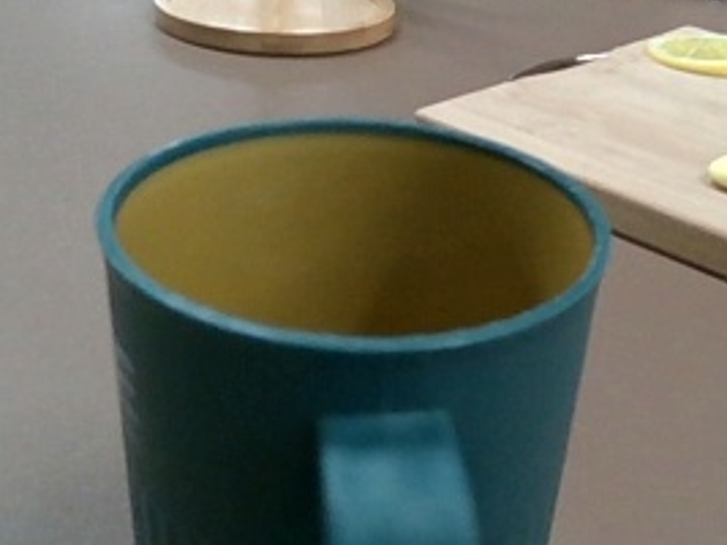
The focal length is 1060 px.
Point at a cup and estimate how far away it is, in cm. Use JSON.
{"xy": [355, 301], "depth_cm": 21.1}
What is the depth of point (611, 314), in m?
0.342
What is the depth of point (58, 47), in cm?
53.8
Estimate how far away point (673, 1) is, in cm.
73.3
